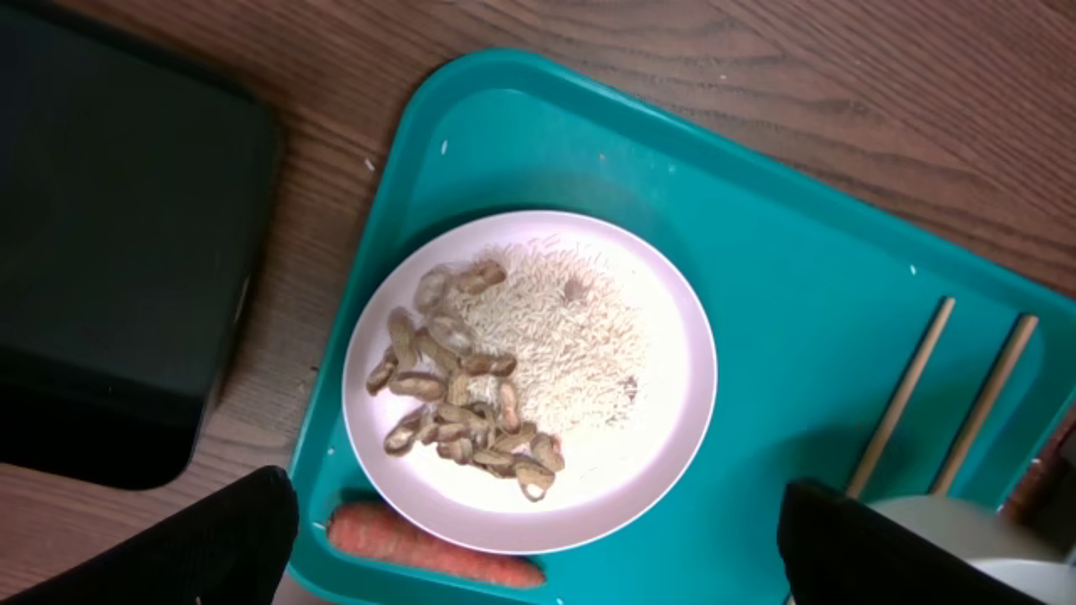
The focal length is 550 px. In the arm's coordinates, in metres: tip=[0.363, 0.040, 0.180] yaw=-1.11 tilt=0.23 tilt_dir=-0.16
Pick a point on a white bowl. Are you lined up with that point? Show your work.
White bowl: pixel (468, 506)
Spot straight below the gripper: (488, 275)
Gap right in the image ~ -0.013 m
Gap up in the image ~ -0.129 m
Image right, in the arm's axes = (cos(yaw), sin(yaw)) = (cos(-1.11), sin(-1.11)) = (0.445, -0.896)
Image up, in the arm's axes = (-sin(yaw), cos(yaw)) = (0.896, 0.445)
Move = gap right * image right + gap up * image up = -0.013 * (0.445, -0.896) + (-0.129) * (0.896, 0.445) = (-0.121, -0.046) m
New position = tip + move = (0.363, 0.040) + (-0.121, -0.046) = (0.242, -0.006) m
Distance to move = sqrt((-0.121)**2 + (-0.046)**2) = 0.129 m
Lined up (within 0.02 m)? 0.129 >= 0.02, so no
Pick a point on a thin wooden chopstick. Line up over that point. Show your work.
Thin wooden chopstick: pixel (1026, 326)
Spot straight below the gripper: (488, 275)
Gap right in the image ~ 0.311 m
Gap up in the image ~ -0.035 m
Image right, in the arm's axes = (cos(yaw), sin(yaw)) = (cos(-1.11), sin(-1.11)) = (0.445, -0.896)
Image up, in the arm's axes = (-sin(yaw), cos(yaw)) = (0.896, 0.445)
Move = gap right * image right + gap up * image up = 0.311 * (0.445, -0.896) + (-0.035) * (0.896, 0.445) = (0.107, -0.294) m
New position = tip + move = (0.363, 0.040) + (0.107, -0.294) = (0.470, -0.254) m
Distance to move = sqrt(0.107**2 + (-0.294)**2) = 0.313 m
Already lined up (within 0.02 m)? 0.313 >= 0.02, so no
